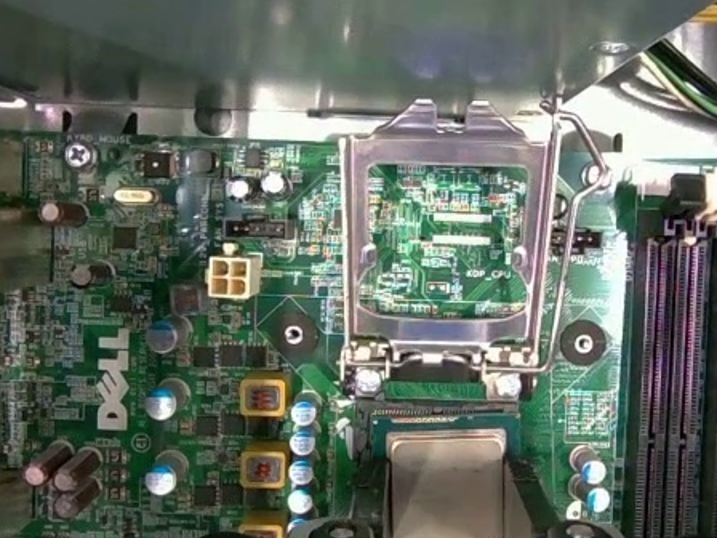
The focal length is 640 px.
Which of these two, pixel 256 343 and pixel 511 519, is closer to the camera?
pixel 511 519

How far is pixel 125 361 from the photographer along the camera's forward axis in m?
0.171

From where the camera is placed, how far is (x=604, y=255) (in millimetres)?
162

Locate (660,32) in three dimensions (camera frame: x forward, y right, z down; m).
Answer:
(0.086, 0.044, -0.034)

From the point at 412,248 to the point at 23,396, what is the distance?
10.9 cm

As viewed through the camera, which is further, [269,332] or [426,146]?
[269,332]

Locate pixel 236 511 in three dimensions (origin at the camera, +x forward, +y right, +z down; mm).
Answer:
(173, -32, 64)

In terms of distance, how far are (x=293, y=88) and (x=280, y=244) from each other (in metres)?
0.043

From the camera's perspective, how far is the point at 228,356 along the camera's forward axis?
0.557ft

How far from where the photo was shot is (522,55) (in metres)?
0.102

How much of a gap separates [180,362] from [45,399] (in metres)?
0.036

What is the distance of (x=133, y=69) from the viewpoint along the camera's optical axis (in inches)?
5.10

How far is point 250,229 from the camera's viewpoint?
165 mm

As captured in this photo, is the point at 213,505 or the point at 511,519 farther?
the point at 213,505

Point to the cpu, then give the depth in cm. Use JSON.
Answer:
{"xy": [447, 487], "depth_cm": 15.9}

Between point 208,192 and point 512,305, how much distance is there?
0.277 ft

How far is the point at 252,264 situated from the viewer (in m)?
0.158

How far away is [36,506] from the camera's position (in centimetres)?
17.5
